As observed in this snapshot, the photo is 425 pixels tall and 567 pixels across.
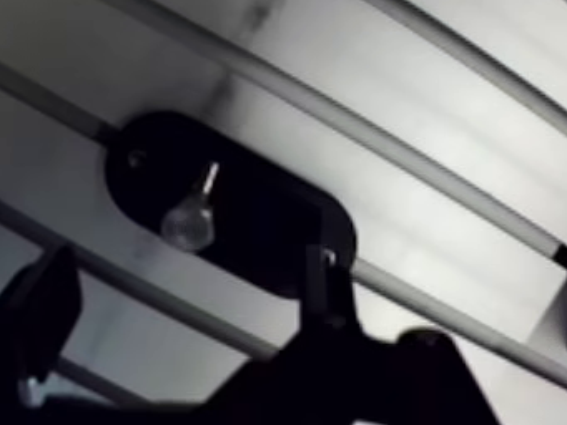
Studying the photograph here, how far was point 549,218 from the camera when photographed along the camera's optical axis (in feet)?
0.86

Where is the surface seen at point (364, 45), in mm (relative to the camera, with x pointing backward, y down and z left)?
(-242, -65, -32)

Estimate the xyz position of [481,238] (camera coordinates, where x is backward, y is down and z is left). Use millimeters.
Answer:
(-263, 11, -84)

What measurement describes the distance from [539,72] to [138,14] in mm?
166

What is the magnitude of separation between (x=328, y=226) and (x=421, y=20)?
9.2 centimetres

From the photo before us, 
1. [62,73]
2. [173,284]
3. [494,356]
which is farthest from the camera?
[494,356]

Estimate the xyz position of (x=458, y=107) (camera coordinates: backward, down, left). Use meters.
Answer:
(-0.250, -0.043, -0.071)

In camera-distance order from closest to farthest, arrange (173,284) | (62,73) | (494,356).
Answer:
1. (62,73)
2. (173,284)
3. (494,356)

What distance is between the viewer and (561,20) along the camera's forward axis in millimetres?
244

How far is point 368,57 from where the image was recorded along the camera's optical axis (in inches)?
9.55

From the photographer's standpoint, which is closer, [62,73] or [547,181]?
[62,73]

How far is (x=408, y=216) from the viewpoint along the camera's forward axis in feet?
0.85

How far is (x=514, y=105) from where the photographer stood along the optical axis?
251 millimetres

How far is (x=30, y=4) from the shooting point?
22.8 centimetres

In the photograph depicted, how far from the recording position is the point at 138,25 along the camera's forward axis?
233mm

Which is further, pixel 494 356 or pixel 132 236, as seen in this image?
pixel 494 356

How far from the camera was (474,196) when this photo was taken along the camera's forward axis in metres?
0.27

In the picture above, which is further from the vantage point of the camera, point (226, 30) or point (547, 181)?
point (547, 181)

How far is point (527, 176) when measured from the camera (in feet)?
0.85

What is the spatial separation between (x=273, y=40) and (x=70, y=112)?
8.6 centimetres

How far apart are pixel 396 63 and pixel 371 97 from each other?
0.02 meters

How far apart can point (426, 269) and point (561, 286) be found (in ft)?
0.22

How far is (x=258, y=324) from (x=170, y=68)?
0.11 meters
